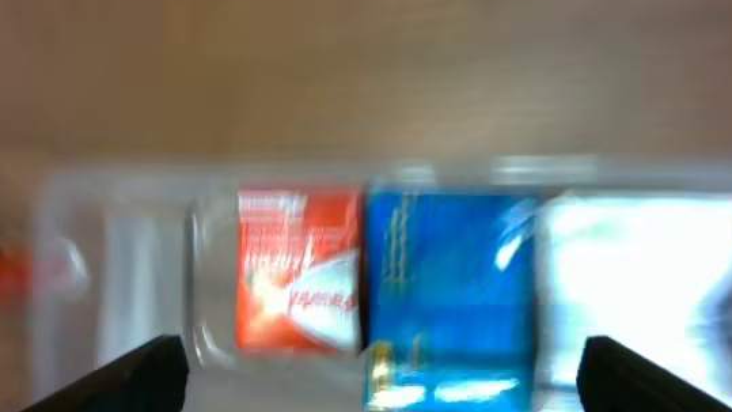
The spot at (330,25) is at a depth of 279 mm.
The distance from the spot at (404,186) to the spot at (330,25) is 114 mm.
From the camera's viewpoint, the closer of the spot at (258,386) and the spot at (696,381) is the spot at (696,381).
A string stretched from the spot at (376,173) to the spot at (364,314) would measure 85 mm.
